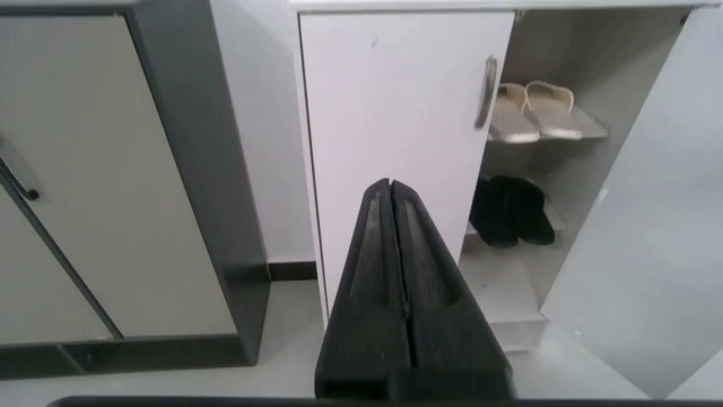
Q1. Between the point at x=493, y=92 and the point at x=142, y=72, how far is it? Answer in cm. Round it.
A1. 44 centimeters or so.

Q2. Between the point at x=491, y=74 and the point at x=111, y=237, how far is it? Answer in cm. Round it.
A2. 63 centimeters or so.

Q3. Between the point at x=327, y=191 and the point at x=406, y=121, how far is it? Answer in cm. Round it.
A3. 16 centimeters or so.

Q4. Of the point at x=314, y=132 and the point at x=111, y=237, which is a longer way from the camera?
A4. Looks like the point at x=111, y=237.

Q5. camera to the point at x=327, y=191 longer than camera to the point at x=493, y=92?
A5. yes

Q6. what is distance of the point at x=491, y=74 to the camera
Answer in cm. Round it.
A6. Close to 46 centimeters.

